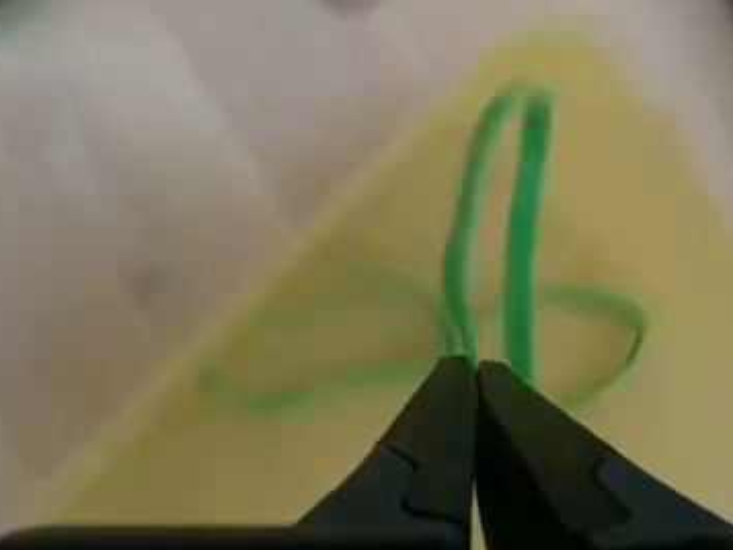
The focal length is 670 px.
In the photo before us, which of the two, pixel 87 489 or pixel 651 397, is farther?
pixel 651 397

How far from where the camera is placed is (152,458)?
18.8cm

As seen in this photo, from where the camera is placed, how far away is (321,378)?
0.644 ft

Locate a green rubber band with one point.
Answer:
(499, 210)

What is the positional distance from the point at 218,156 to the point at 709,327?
0.171 metres

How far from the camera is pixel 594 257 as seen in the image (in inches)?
8.32

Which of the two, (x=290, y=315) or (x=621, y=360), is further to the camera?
(x=621, y=360)

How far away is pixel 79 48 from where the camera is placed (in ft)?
0.571

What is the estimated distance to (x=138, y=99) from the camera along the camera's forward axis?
17.8 centimetres

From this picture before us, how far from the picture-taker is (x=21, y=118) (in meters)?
0.173

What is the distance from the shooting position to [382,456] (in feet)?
0.236

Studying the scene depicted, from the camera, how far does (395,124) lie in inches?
7.62

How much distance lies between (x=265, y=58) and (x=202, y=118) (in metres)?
0.024

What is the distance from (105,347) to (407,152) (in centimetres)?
9.9

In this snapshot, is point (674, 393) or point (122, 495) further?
point (674, 393)

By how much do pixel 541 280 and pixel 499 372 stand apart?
0.376 ft

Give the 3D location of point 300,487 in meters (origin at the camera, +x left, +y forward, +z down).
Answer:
(0.019, 0.198, 0.062)

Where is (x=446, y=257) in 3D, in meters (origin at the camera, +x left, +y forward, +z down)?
(-0.024, 0.201, -0.005)
